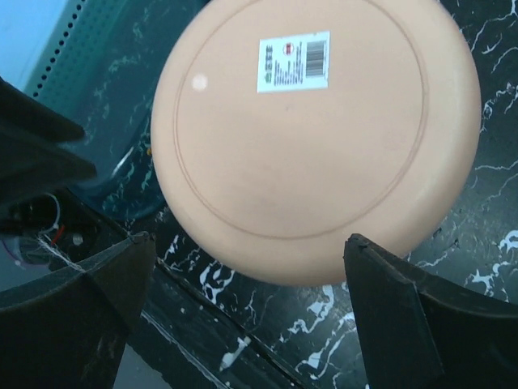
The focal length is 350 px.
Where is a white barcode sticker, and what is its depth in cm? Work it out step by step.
Position in the image: (294, 56)
Edge pixels: (258, 65), (328, 59)
Apparent size = sqrt((328 - 258)^2 + (65 - 59)^2) = 70 px
Real size ≈ 4.2 cm
Distance = focal length * real size / apparent size = 350 * 4.2 / 70 = 21.0 cm
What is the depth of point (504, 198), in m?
0.37
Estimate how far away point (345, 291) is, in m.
0.42
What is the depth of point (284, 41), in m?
0.21
